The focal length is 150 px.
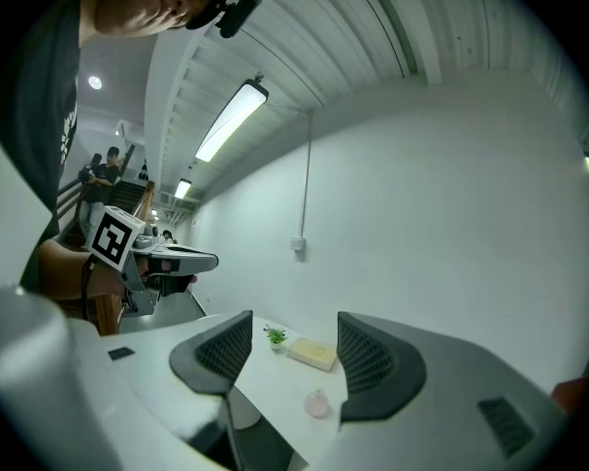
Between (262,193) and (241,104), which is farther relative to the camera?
(262,193)

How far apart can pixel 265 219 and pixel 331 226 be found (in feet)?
2.120

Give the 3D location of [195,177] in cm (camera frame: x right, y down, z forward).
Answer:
(-198.8, -117.4, 250.4)

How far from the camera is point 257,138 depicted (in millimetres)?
1538

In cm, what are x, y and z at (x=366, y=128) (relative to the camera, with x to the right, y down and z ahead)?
(46.2, -68.5, 76.7)

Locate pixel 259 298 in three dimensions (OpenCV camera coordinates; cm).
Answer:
(-29.0, 53.2, 114.6)

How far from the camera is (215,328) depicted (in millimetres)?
72

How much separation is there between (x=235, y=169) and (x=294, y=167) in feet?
4.427

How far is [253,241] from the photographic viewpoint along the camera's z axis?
4.379 feet

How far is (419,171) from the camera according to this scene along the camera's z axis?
0.553 meters

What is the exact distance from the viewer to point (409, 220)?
572 mm

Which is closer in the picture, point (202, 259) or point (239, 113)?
point (202, 259)

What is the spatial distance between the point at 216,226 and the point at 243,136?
4.407ft

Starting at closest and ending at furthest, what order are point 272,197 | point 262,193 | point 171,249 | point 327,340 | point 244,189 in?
point 171,249 → point 327,340 → point 272,197 → point 262,193 → point 244,189

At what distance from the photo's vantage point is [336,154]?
89.6 cm

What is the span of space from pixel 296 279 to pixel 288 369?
52.8cm

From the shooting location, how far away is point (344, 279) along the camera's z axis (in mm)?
730

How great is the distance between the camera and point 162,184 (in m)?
2.637

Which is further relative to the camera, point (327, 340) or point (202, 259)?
point (327, 340)

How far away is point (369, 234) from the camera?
0.690 meters

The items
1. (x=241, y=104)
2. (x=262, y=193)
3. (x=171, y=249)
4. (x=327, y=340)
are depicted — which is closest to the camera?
(x=171, y=249)

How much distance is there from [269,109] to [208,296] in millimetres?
2546

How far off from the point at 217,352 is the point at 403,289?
2.377 ft
